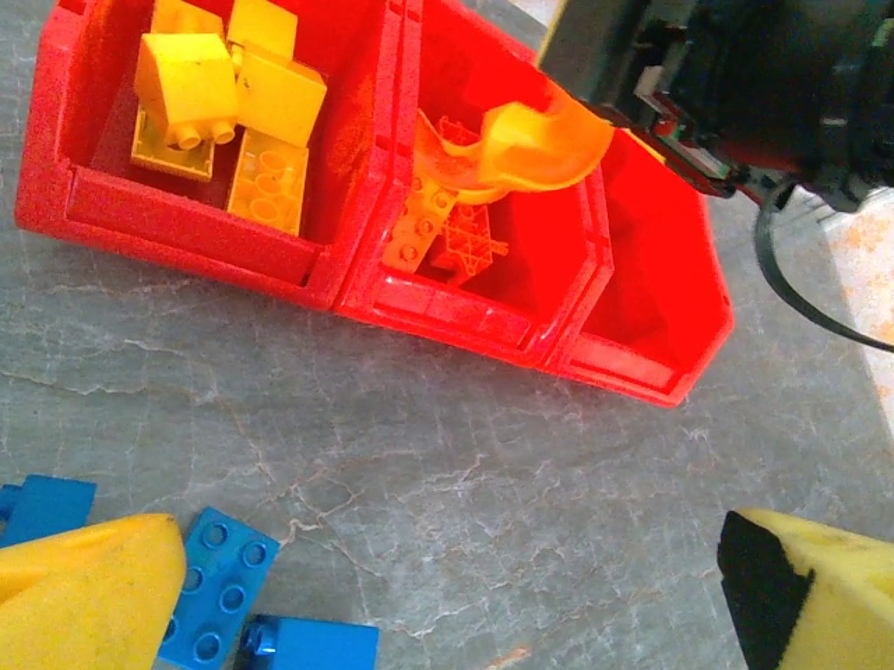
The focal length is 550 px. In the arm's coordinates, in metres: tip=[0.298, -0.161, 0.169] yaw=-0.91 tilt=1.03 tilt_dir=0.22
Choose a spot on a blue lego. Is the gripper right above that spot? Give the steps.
Blue lego: at (231, 557)
Where the gripper would land: (231, 569)
Error right in the picture ≈ -0.001 m
Error up in the picture ≈ 0.004 m
Picture right, in the arm's axes = (cos(yaw), sin(yaw)) = (cos(-0.91), sin(-0.91)) = (0.614, -0.790)
Picture up, in the arm's axes = (-sin(yaw), cos(yaw)) = (0.790, 0.614)
Move = error right × picture right + error up × picture up = -0.001 × (0.614, -0.790) + 0.004 × (0.790, 0.614) = (0.003, 0.003) m
Target = tip + move = (0.298, -0.161) + (0.003, 0.003) = (0.301, -0.158) m
Length of the move = √(0.003² + 0.003²) = 0.004 m
Lined up (within 0.02 m)? 0.004 < 0.02, so yes
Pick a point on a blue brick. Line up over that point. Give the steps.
Blue brick: at (277, 642)
Where the gripper would land: (231, 569)
Error right in the picture ≈ 0.016 m
Error up in the picture ≈ -0.024 m
Picture right, in the arm's axes = (cos(yaw), sin(yaw)) = (cos(-0.91), sin(-0.91)) = (0.614, -0.790)
Picture up, in the arm's axes = (-sin(yaw), cos(yaw)) = (0.790, 0.614)
Move = error right × picture right + error up × picture up = 0.016 × (0.614, -0.790) + (-0.024) × (0.790, 0.614) = (-0.009, -0.027) m
Target = tip + move = (0.298, -0.161) + (-0.009, -0.027) = (0.289, -0.188) m
Length of the move = √((-0.009)² + (-0.027)²) = 0.028 m
Lined up before moving (within 0.02 m)? 0.028 ≥ 0.02, so no
